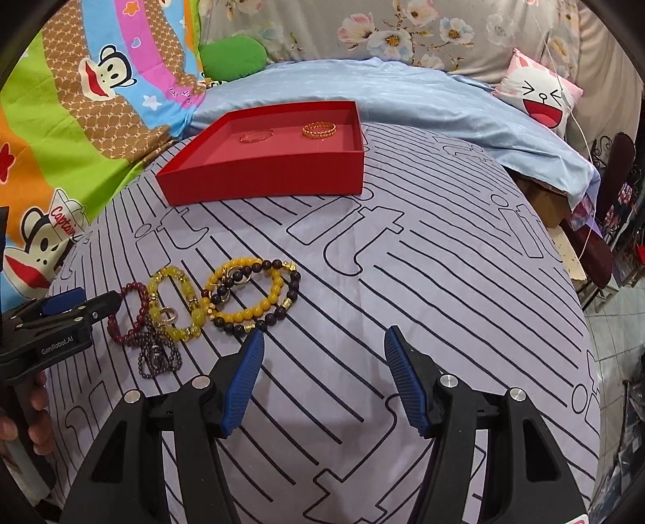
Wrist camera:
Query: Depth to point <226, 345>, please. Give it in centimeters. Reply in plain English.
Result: Point <226, 345> lies at roughly 15.9cm from the camera.
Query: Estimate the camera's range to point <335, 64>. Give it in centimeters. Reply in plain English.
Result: From the viewpoint of this photo, point <335, 64> is 83.3cm away.
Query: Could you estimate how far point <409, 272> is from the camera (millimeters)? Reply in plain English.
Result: In camera coordinates, point <409, 272> has a depth of 187mm.
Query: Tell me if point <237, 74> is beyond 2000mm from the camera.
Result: nope
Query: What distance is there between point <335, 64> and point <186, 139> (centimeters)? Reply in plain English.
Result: The distance of point <335, 64> from point <186, 139> is about 82.5cm.
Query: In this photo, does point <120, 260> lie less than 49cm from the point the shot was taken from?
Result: yep
